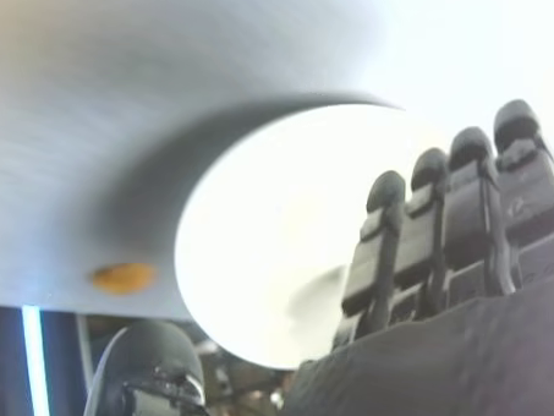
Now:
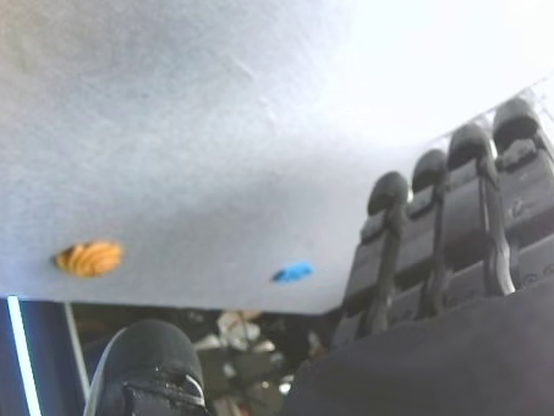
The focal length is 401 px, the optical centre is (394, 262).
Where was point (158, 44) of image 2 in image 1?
[224, 97]
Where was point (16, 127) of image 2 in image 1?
[80, 162]
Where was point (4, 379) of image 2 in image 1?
[13, 383]
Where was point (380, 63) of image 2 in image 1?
[420, 116]
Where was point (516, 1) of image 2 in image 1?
[551, 67]
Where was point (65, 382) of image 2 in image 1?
[71, 388]
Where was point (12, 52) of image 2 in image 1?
[92, 99]
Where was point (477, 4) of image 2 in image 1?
[515, 68]
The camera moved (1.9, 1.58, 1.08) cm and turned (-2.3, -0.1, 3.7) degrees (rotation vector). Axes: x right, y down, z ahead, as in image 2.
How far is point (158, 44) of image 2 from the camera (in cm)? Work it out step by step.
In image 1: (224, 97)
Lens distortion: small
With the camera's turn undone = (224, 97) rotated by (2.3, 0.1, -3.7) degrees = (211, 90)
Disparity in x = 211 - 158 = 53 px
Pixels from centre = 211 - 394 = -183 px
Depth = (focal length * move right - pixels from centre * move ahead) / disparity = (401 * 1.9 - (-183) * 1.08) / 53 = (761.9 - (-197.64)) / 53 = 959.54 / 53 = 18.1 cm
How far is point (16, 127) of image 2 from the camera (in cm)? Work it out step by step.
In image 1: (80, 162)
Lens distortion: too large to triangulate
Depth ≈ 18.2 cm
